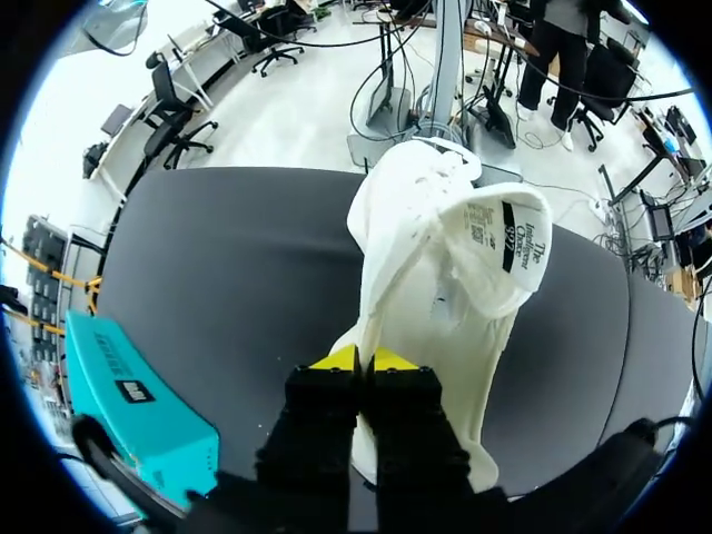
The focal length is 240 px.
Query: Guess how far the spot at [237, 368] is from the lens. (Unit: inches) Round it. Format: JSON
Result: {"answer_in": 10}
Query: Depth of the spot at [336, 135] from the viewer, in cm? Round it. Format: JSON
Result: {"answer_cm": 136}
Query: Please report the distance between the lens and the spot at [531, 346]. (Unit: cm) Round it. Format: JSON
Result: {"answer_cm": 21}
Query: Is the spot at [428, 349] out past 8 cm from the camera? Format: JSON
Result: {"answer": true}
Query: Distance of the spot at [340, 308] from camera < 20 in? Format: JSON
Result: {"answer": true}
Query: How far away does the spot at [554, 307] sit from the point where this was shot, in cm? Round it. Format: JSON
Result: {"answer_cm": 21}
